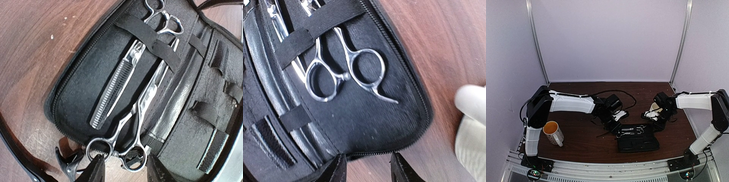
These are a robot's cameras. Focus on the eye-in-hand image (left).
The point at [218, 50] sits 137 millimeters from the camera.
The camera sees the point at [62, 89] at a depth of 87 millimeters.
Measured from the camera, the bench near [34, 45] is 88 millimeters away.
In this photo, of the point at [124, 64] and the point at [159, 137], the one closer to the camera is the point at [124, 64].
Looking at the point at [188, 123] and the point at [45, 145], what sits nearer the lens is the point at [45, 145].
